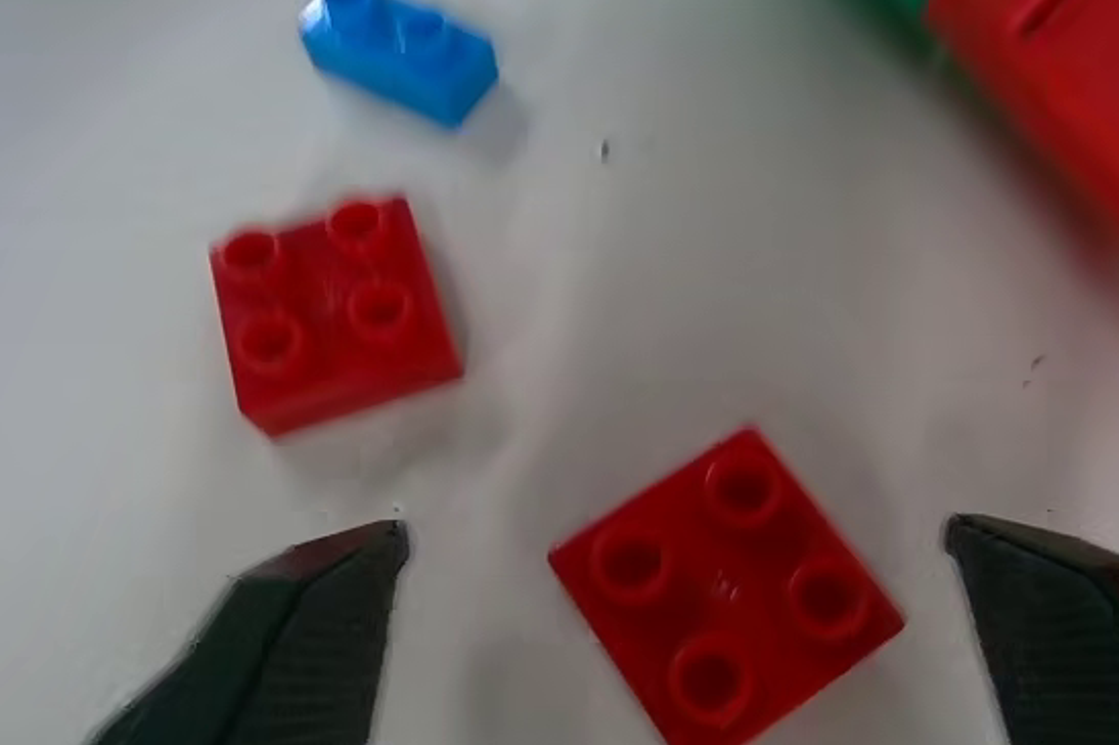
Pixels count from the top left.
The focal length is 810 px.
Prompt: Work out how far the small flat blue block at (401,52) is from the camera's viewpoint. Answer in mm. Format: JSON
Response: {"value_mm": 156}

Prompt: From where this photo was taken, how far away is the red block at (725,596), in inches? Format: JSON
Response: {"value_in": 4.1}

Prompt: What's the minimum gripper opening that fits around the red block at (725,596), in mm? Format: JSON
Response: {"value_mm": 34}

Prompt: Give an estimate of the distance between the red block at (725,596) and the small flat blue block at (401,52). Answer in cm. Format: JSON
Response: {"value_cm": 12.4}

